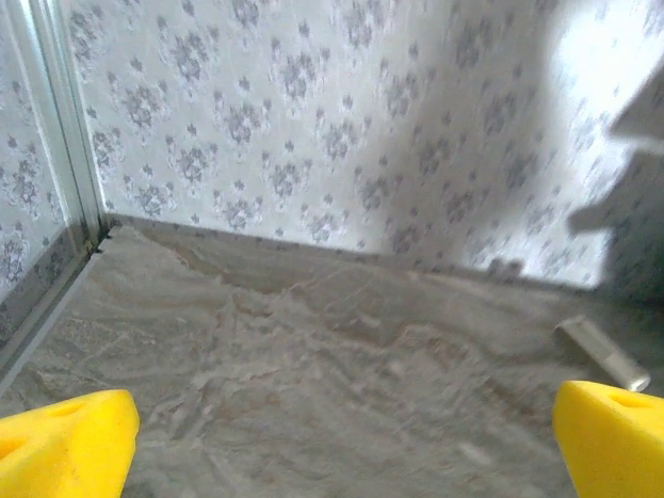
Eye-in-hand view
Estimate depth: the spot at pixel (427, 460). Give it in centimeters. Leave out the unit. 38.3
The spot at pixel (257, 319) — depth, in centimeters? Leave out the unit. 47.6
What's the straight distance from the spot at pixel (156, 212) over to the spot at pixel (359, 87), in centimeters? Leave out the unit. 31.6
Say the depth of the spot at pixel (13, 453). Give it in centimeters. Leave out the unit. 6.5
Say the depth of the spot at pixel (200, 85). Give it in centimeters. Leave out the unit. 46.0
Depth to the spot at pixel (156, 212), please. Give it in centimeters. Leave out the unit. 56.6
Tell which is farther away: the spot at pixel (359, 87) or the spot at pixel (269, 227). spot at pixel (269, 227)
